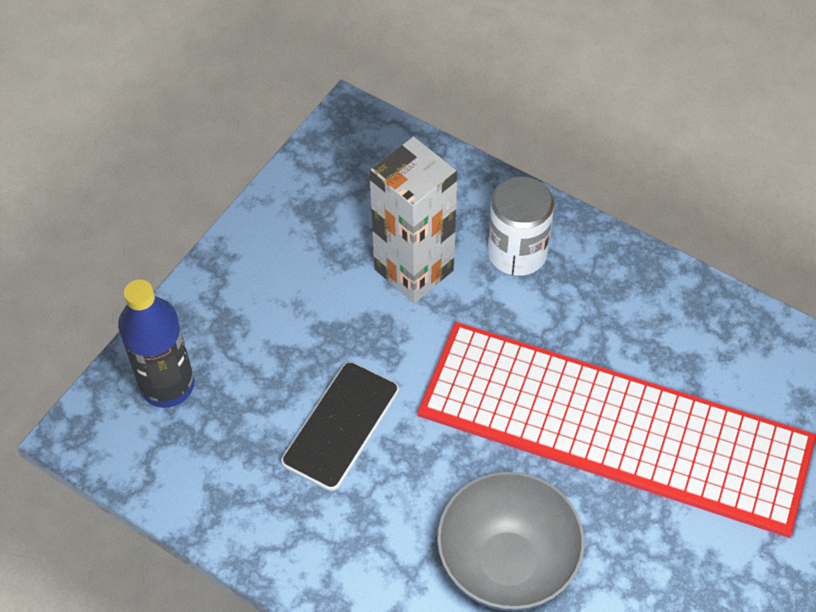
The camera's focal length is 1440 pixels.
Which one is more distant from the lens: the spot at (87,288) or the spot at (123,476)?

spot at (87,288)

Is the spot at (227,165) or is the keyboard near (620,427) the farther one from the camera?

spot at (227,165)

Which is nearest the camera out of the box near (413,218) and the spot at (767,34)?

box near (413,218)

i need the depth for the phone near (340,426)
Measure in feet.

5

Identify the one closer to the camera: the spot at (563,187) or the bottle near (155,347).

bottle near (155,347)

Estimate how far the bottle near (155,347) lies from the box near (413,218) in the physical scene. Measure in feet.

1

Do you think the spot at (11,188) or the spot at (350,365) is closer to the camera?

spot at (350,365)

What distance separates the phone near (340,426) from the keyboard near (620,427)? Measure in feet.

1

